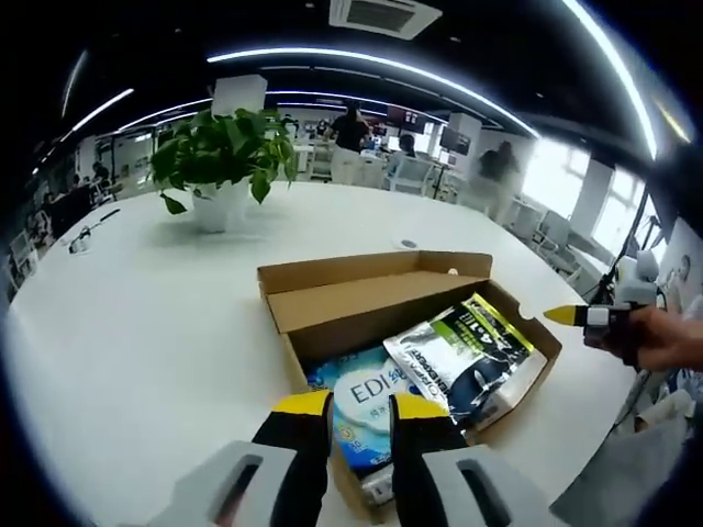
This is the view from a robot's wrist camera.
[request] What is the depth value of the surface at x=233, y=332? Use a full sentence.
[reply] The camera sees the surface at x=233, y=332 at a depth of 26.1 centimetres.
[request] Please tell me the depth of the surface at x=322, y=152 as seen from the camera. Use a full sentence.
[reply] The estimated depth of the surface at x=322, y=152 from the camera is 256.9 centimetres.
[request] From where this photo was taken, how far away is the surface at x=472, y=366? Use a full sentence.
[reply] The image puts the surface at x=472, y=366 at a depth of 21.7 centimetres.
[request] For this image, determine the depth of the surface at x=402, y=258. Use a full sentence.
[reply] Measured from the camera, the surface at x=402, y=258 is 41.2 centimetres away.
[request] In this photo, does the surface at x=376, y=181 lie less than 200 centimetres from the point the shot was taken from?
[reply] no
